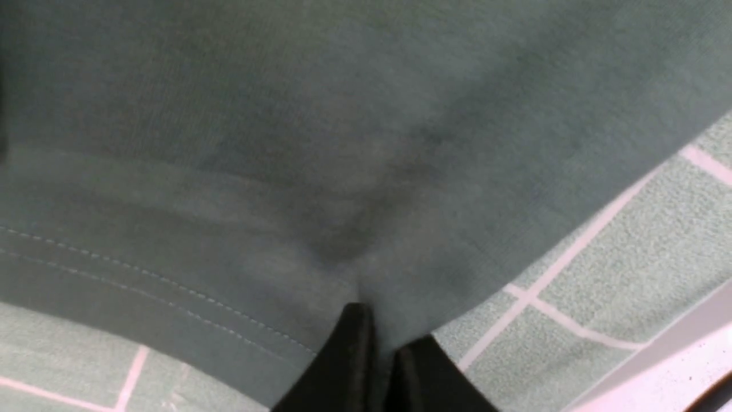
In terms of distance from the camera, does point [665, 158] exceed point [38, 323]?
no
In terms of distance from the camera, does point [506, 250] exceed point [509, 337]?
no
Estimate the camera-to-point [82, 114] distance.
9.4 centimetres
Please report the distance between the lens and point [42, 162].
10.1 centimetres
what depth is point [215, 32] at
8.4 centimetres
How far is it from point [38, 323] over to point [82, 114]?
6.0 centimetres
